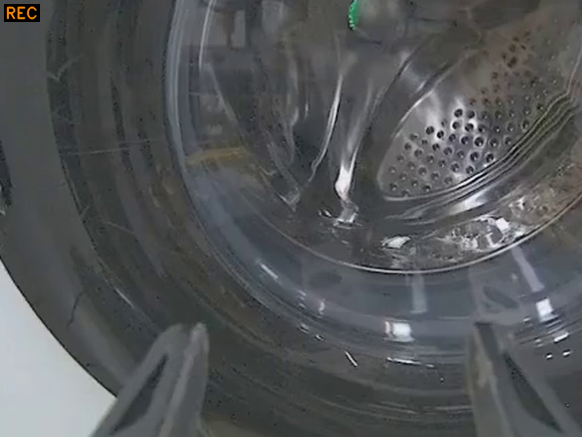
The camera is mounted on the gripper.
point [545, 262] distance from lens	41cm
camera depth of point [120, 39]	33cm
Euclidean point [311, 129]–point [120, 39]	12cm
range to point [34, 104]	32cm
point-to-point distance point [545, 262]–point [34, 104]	31cm
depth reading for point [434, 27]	37cm
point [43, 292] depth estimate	36cm
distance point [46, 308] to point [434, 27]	26cm
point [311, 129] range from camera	39cm
